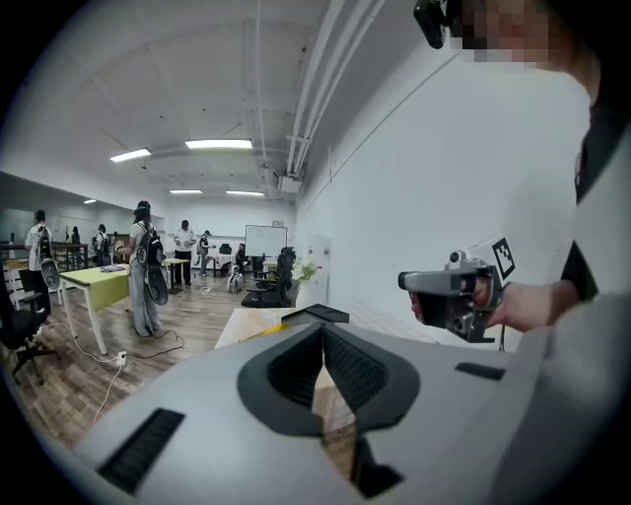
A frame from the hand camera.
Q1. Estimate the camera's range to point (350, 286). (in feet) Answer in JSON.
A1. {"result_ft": 4.8}

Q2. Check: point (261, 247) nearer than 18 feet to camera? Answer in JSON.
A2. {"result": true}

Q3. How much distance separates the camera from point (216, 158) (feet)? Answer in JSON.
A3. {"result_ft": 10.7}

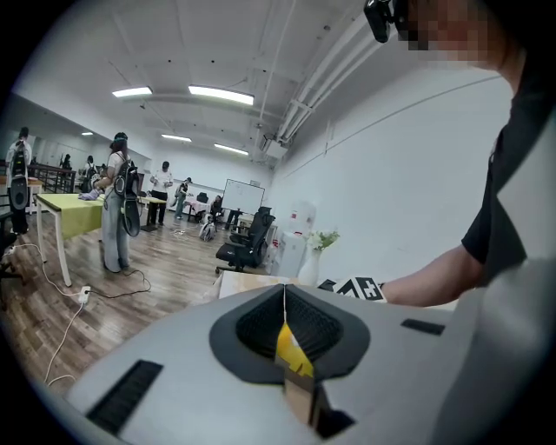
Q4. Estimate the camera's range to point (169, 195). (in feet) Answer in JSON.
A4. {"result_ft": 15.0}

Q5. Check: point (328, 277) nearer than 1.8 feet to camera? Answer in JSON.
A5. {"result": false}

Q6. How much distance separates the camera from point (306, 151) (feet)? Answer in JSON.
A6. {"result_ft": 8.1}

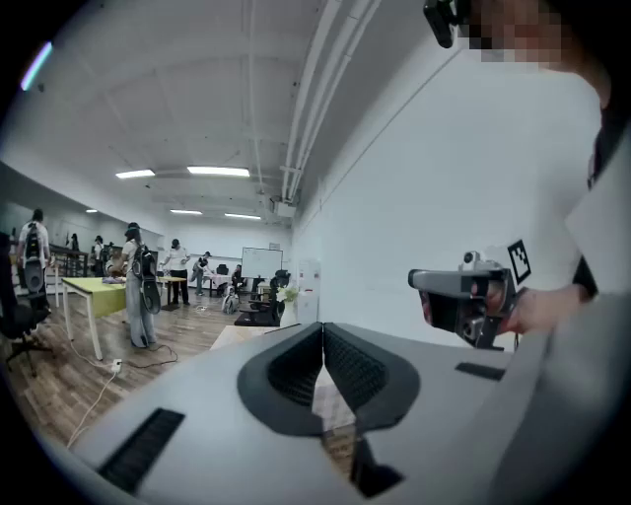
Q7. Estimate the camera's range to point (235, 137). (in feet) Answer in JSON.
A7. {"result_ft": 7.8}

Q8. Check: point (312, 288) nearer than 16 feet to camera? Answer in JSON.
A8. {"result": true}

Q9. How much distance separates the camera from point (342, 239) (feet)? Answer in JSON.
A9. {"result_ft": 5.3}

